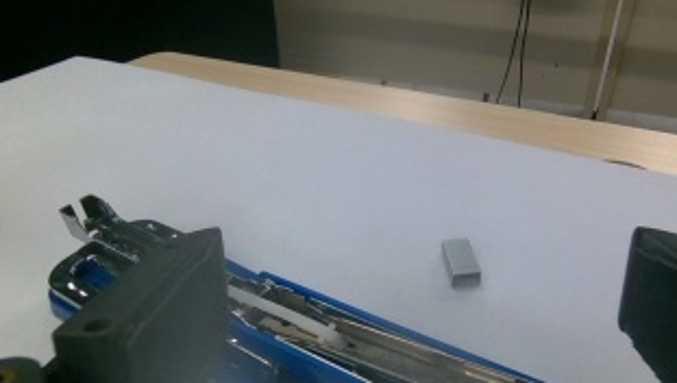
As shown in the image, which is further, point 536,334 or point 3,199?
point 3,199

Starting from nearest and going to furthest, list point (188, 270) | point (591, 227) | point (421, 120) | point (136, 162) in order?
1. point (188, 270)
2. point (591, 227)
3. point (136, 162)
4. point (421, 120)

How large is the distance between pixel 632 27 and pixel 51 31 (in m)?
1.267

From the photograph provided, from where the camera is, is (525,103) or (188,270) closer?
(188,270)

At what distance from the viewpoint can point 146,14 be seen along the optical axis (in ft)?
3.201

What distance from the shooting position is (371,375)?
133 millimetres

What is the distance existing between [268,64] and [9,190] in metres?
1.079

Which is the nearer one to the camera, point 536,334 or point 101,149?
point 536,334

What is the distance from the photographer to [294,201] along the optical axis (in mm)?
270

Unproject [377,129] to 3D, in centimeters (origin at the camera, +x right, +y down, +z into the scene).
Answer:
(2.9, -4.3, 33.6)

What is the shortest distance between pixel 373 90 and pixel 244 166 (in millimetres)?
191

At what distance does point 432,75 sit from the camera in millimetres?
1471

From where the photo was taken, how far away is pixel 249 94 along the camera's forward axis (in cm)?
41.1

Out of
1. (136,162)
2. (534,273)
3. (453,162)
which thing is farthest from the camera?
(136,162)

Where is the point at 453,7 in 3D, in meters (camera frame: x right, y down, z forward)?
(0.329, -0.518, 1.338)

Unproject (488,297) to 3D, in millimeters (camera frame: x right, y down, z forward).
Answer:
(64, 45, 194)

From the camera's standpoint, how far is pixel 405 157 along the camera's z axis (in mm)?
298

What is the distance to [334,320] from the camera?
0.151 meters

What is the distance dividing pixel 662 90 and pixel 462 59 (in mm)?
545

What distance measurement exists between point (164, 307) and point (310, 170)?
0.234 m

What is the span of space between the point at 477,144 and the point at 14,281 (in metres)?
0.264

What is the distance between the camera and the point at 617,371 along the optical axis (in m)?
0.157

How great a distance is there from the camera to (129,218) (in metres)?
0.273
